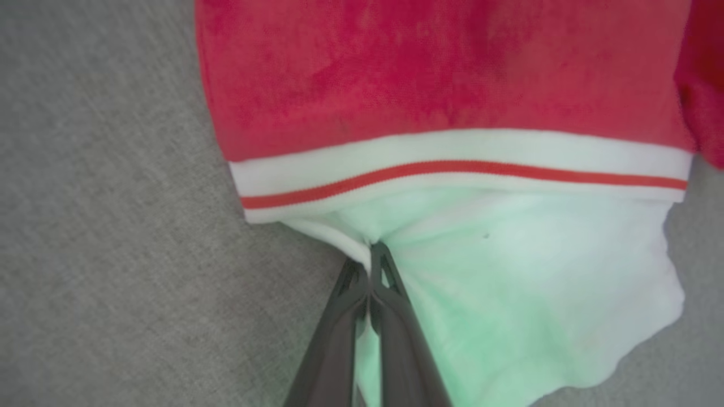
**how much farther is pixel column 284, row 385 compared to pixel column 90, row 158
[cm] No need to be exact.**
2 cm.

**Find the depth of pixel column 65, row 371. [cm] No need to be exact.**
9 cm.

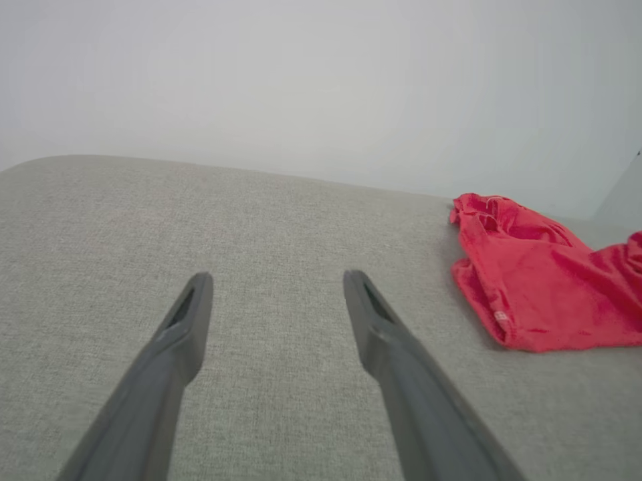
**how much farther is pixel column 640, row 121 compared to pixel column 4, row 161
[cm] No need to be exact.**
12 cm.

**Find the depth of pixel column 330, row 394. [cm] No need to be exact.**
19 cm.

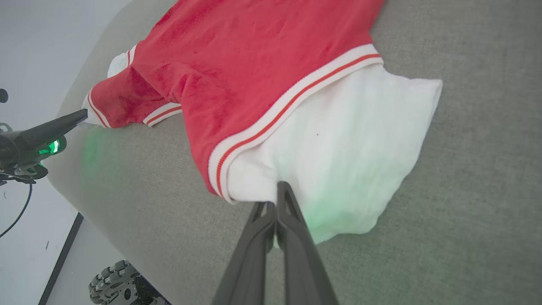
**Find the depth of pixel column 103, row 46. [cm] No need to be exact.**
47 cm.

